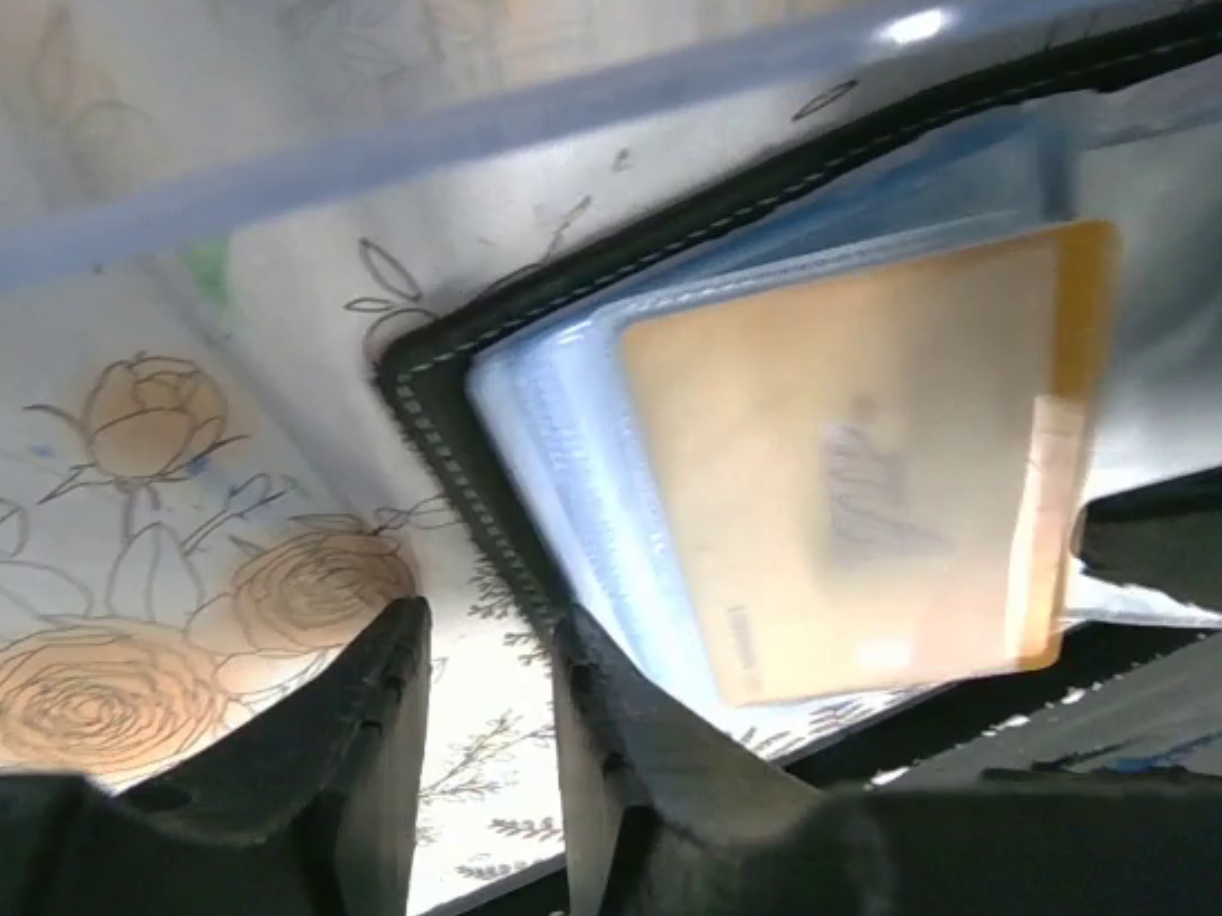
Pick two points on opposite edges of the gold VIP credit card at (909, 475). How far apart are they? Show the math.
Real span ≈ 5.8 cm
Opposite edges: (668, 527), (1086, 438)
Span in the image = sqrt((1086 - 668)^2 + (527 - 438)^2) = 427 px
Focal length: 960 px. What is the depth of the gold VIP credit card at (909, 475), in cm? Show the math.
Distance = focal length * real span / span in the image = 960 * 5.8 / 427 = 13.0 cm
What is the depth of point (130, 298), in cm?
10.4
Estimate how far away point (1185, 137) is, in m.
0.114
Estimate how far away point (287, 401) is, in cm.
11.8
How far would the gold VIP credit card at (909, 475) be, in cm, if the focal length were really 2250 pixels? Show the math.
Distance = focal length * real span / span in the image = 2250 * 5.8 / 427 = 30.6 cm
